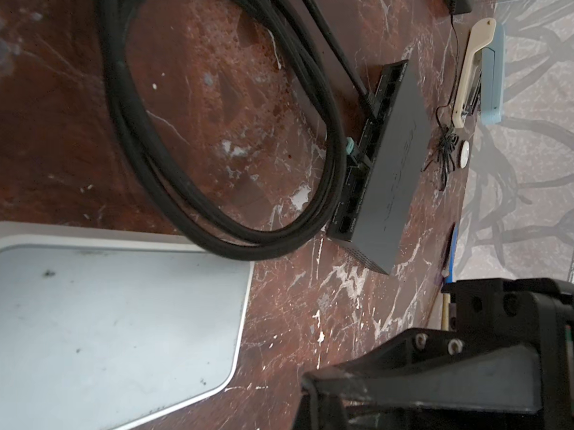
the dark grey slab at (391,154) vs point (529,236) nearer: The dark grey slab at (391,154)
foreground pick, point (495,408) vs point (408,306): Point (495,408)
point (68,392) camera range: 114 millimeters
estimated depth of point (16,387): 103 millimeters
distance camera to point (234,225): 133 millimeters
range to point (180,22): 149 millimeters
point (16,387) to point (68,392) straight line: 15 millimeters
